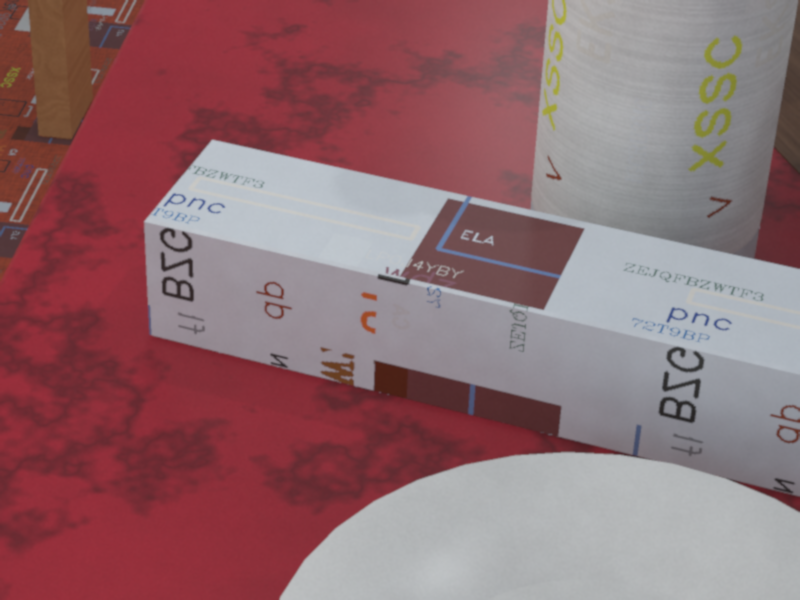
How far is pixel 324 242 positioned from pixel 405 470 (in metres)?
0.063

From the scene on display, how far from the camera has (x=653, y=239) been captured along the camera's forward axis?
0.529m

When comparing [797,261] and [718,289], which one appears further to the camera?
[797,261]

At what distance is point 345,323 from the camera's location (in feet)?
1.722

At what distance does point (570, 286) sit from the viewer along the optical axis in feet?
1.675

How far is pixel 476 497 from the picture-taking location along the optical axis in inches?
19.00

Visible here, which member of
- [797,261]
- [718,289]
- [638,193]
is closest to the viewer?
[718,289]

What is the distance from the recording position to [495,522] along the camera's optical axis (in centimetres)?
47.9

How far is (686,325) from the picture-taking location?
19.63 inches

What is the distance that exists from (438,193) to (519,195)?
7.7cm

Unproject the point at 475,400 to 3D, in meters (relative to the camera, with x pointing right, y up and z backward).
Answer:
(0.020, -0.026, -0.524)

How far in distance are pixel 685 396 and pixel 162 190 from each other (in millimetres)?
189

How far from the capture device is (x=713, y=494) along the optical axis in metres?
0.485

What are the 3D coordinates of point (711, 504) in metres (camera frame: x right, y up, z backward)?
(0.075, -0.049, -0.483)

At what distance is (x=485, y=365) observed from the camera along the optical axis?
1.695 feet

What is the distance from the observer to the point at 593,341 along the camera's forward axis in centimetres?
50.1

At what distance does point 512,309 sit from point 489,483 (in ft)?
0.151

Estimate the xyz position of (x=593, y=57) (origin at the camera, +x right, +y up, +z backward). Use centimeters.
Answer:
(5.1, 6.4, -53.1)

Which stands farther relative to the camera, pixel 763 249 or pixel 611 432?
pixel 763 249

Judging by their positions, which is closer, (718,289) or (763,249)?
(718,289)

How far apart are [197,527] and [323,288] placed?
7.2 centimetres

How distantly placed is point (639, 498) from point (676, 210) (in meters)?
0.098

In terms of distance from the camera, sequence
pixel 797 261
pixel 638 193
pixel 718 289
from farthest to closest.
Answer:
pixel 797 261, pixel 638 193, pixel 718 289
